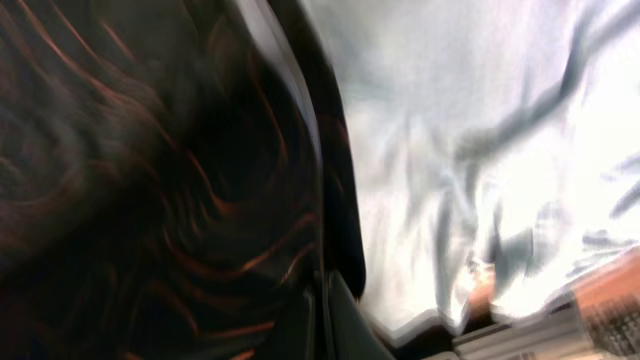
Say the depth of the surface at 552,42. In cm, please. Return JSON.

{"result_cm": 14.0}

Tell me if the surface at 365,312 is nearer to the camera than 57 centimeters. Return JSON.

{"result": true}

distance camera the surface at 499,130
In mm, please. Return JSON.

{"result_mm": 161}

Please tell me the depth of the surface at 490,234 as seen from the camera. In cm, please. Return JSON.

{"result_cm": 22.6}

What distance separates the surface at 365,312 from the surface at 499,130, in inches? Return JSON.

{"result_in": 7.2}

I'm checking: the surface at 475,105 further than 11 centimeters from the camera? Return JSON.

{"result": true}

